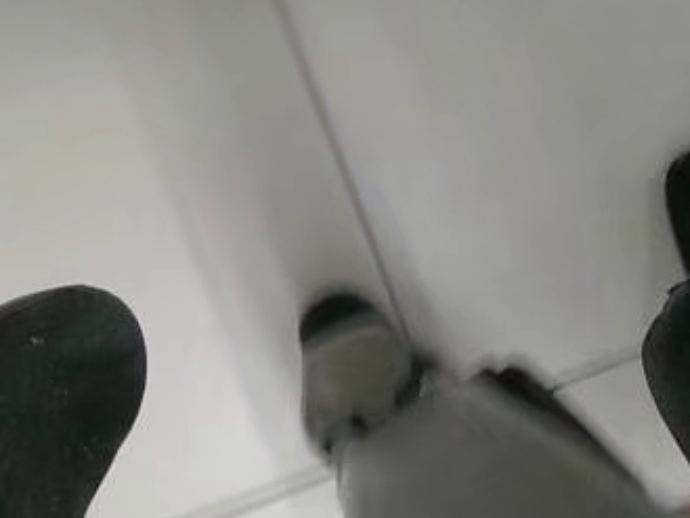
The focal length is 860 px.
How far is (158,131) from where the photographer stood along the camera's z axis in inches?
24.16

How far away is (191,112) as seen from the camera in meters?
0.615

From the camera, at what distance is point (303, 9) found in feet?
2.029

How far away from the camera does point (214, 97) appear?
0.615 metres

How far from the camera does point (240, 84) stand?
61.6cm

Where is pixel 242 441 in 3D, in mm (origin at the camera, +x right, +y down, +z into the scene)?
(-74, 132, 615)

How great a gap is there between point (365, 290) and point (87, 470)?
1.737ft

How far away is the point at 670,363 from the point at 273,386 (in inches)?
20.91

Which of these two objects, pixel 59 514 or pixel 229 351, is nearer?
pixel 59 514

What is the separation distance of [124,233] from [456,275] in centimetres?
24.1

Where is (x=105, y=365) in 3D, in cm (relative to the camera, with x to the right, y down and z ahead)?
(-2.6, 1.1, 9.1)

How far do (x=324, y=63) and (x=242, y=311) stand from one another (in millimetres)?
188

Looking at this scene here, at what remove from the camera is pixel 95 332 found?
8.9 cm

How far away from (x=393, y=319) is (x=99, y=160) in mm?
241

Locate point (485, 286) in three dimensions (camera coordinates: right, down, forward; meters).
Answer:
(0.101, 0.020, 0.618)

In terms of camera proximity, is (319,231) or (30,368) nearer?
(30,368)

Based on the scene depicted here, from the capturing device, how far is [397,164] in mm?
619

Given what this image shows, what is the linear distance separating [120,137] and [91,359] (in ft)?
1.811

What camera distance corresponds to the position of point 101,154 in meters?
0.612

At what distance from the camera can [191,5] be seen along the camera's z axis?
61.6 centimetres
